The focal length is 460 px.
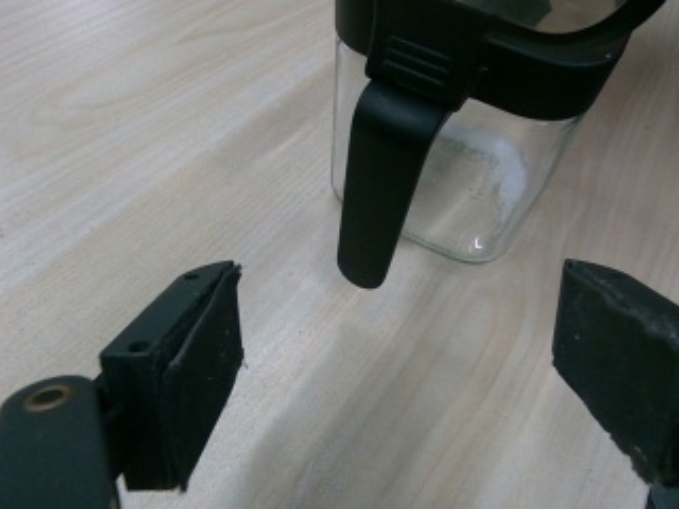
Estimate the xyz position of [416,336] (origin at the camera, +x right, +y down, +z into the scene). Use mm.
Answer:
(25, 27, 149)

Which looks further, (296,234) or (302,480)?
(296,234)

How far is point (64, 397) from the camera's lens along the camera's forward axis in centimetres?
6.5

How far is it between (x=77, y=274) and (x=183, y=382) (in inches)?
4.20

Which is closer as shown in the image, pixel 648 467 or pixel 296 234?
pixel 648 467

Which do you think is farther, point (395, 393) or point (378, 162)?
point (395, 393)

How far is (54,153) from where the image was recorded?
7.49 inches

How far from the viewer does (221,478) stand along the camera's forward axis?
0.401 ft

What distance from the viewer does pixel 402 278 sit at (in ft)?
0.530

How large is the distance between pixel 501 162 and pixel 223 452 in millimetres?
110

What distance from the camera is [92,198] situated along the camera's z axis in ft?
0.582

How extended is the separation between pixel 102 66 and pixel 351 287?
17.0cm

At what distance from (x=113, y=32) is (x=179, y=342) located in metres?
0.235

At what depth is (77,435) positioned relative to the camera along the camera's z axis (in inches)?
2.27

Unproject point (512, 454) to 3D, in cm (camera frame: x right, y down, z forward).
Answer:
(4.9, 5.7, 12.8)

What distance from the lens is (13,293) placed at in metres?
0.152

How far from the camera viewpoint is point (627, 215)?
0.184m
